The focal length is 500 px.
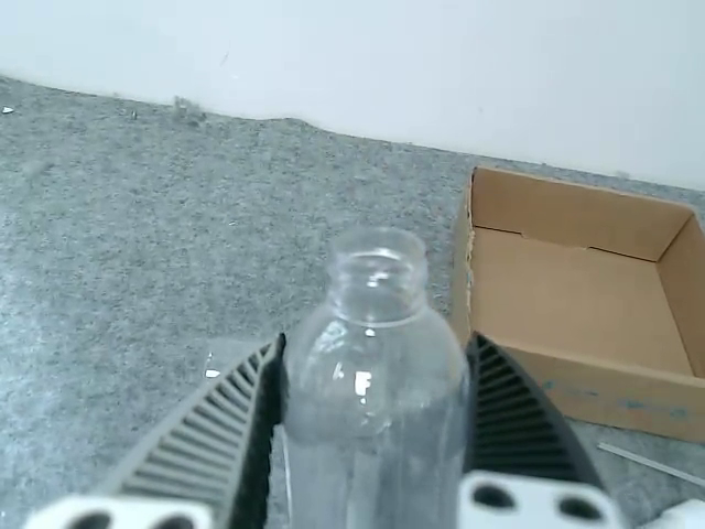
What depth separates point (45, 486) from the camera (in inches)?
9.15

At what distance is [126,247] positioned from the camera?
35.9 centimetres

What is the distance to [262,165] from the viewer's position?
0.441 metres

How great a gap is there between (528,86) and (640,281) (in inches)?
8.31

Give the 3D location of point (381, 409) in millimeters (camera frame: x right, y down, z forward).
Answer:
(7, 30, 106)

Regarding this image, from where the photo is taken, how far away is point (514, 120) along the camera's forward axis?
50.2 centimetres

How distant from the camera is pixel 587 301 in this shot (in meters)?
0.377

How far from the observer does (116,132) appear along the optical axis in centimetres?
45.7

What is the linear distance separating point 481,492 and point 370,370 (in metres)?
0.039

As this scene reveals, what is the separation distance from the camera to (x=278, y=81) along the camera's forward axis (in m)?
0.499

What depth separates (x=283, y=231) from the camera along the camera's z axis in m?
0.382

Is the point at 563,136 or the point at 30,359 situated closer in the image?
the point at 30,359

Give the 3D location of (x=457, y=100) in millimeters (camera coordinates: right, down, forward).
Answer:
(107, -165, 494)

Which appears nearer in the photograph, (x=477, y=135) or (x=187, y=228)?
(x=187, y=228)

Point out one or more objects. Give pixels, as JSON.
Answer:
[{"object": "clear bottle", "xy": [377, 277]}]

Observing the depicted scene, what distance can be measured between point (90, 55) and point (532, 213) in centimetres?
45.9

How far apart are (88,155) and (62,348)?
209 mm

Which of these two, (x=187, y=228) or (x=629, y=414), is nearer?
(x=629, y=414)
